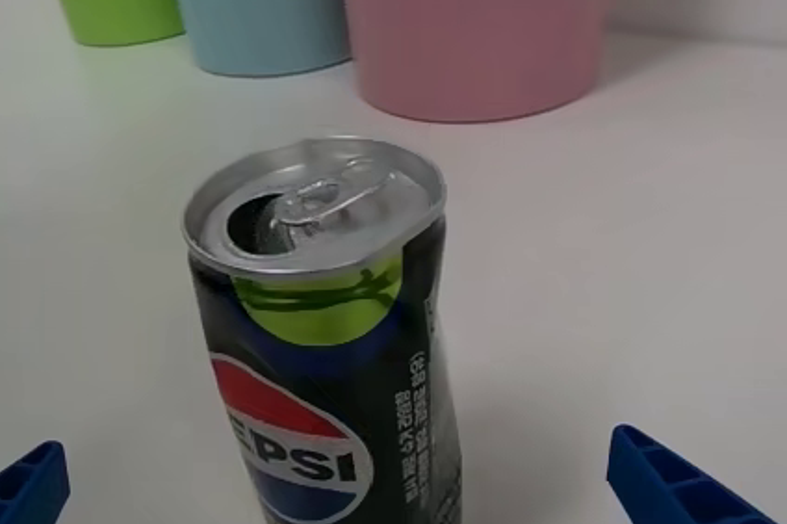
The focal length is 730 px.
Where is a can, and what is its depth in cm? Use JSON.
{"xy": [333, 365], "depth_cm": 13.2}
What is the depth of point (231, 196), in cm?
15.1
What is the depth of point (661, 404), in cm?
22.1
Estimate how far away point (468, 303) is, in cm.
27.3
